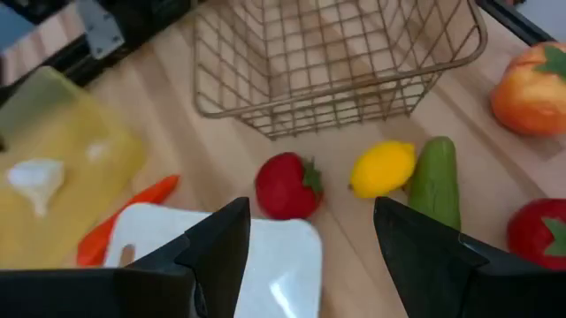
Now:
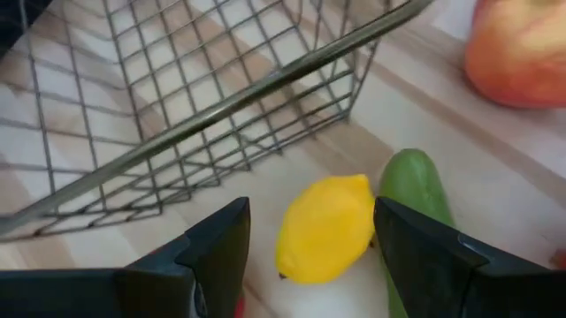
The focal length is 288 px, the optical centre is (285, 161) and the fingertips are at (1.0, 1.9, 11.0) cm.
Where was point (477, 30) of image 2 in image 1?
[503, 79]
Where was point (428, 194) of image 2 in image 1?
[447, 165]
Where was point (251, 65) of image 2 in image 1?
[354, 65]
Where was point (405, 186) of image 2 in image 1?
[434, 157]
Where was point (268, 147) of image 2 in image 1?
[353, 115]
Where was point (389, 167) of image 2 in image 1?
[428, 144]
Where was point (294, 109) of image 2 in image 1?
[375, 97]
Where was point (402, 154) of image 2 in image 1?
[438, 138]
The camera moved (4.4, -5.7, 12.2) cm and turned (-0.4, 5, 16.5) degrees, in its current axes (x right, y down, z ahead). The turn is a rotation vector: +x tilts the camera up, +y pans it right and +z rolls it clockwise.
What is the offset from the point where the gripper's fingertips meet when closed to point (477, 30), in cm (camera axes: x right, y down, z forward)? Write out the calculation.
Same point in image 1: (503, 79)
Lens distortion: small
Without the rotation = (503, 79) rotated by (0.4, -5, -16.5) degrees = (437, 29)
Disparity in x = 437 - 477 = -40 px
Pixels from centre = 437 - 285 = 152 px
Depth = (focal length * move right - pixels from centre * move ahead) / disparity = (288 * 4.4 - 152 * 12.2) / (-40) = (1267.2 - 1854.4) / (-40) = -587.2 / (-40) = 14.7 cm
Right of the camera ≈ 9.9 cm
Down from the camera ≈ -6.8 cm
From the fingertips = (right, down, depth) - fingertips = (9.9, -6.8, 14.7) - (1.0, 1.9, 11.0) = (8.9, -8.7, 3.7) cm
If I closed now, would that point be between the fingertips? no
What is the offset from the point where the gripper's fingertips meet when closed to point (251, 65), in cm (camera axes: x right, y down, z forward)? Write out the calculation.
Same point in image 1: (354, 65)
Lens distortion: small
Without the rotation = (354, 65) rotated by (0.4, -5, -16.5) degrees = (299, 52)
Disparity in x = 299 - 251 = 48 px
Pixels from centre = 299 - 285 = 14 px
Depth = (focal length * move right - pixels from centre * move ahead) / disparity = (288 * 4.4 - 14 * 12.2) / 48 = (1267.2 - 170.8) / 48 = 1096.4 / 48 = 22.8 cm
Right of the camera = (x - centre x) * depth / focal length = (251 - 285) * 22.8 / 288 = -2.7 cm
Down from the camera = (y - centre y) * depth / focal length = (65 - 161) * 22.8 / 288 = -7.6 cm
From the fingertips = (right, down, depth) - fingertips = (-2.7, -7.6, 22.8) - (1.0, 1.9, 11.0) = (-3.7, -9.5, 11.8) cm
If I closed now, would that point be between the fingertips? no
